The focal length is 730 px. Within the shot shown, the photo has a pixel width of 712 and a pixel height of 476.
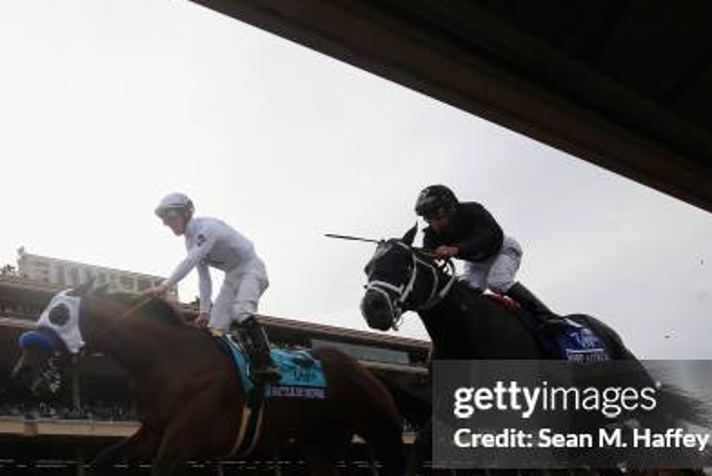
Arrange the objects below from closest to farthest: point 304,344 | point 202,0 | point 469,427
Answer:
point 202,0 → point 469,427 → point 304,344

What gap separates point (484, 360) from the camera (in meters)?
6.07

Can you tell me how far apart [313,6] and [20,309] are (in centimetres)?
3653

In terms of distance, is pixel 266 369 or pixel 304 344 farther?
pixel 304 344

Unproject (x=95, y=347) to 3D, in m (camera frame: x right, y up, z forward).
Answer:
(-2.16, -0.91, 5.96)

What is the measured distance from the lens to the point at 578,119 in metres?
3.89

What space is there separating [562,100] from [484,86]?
1.61ft

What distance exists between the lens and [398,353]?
51.1 m

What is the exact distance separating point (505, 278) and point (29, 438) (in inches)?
1301

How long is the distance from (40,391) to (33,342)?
0.40 meters

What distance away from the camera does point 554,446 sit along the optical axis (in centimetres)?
672

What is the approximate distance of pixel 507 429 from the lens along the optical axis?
6.61m

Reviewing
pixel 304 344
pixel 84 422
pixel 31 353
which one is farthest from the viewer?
pixel 304 344

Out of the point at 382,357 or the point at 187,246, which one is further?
the point at 382,357

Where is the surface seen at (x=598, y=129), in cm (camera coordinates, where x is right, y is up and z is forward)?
(129, 57, 401)

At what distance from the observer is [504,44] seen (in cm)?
338

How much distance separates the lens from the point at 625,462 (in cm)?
784

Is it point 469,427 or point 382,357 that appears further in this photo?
point 382,357

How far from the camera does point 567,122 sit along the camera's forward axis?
3891 millimetres

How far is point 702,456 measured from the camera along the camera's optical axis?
894cm

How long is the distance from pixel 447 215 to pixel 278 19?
3749 millimetres

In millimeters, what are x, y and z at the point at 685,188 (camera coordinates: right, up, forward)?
(2116, 314, 4821)

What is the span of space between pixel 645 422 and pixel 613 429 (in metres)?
1.16
